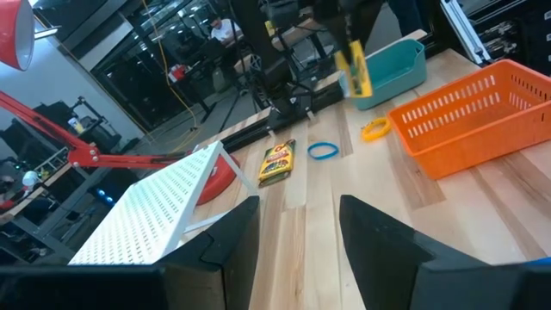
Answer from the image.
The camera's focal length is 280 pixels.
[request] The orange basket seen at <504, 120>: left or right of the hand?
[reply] right
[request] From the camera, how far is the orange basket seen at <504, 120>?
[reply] 27.2 centimetres
